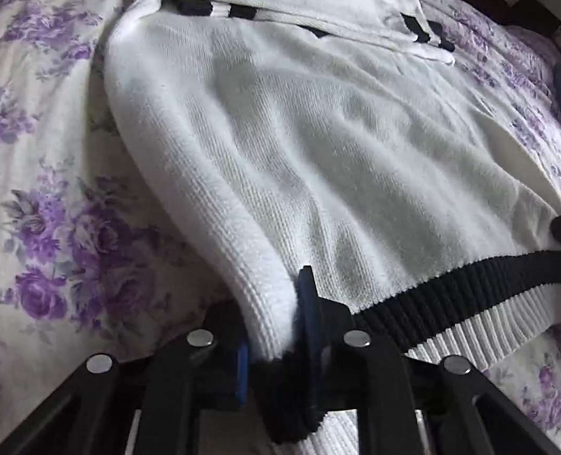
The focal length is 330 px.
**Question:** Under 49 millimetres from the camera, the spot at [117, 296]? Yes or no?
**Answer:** No

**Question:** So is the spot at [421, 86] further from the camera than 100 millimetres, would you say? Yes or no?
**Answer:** Yes

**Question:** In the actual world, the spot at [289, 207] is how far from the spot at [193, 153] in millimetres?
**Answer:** Approximately 47 millimetres

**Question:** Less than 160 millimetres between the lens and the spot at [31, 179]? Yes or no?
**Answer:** Yes

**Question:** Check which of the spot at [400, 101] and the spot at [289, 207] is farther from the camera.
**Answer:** The spot at [400, 101]

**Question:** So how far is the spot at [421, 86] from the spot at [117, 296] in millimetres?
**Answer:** Approximately 263 millimetres

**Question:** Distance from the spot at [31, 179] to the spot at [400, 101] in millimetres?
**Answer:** Approximately 212 millimetres

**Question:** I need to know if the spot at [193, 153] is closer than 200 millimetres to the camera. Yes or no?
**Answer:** Yes

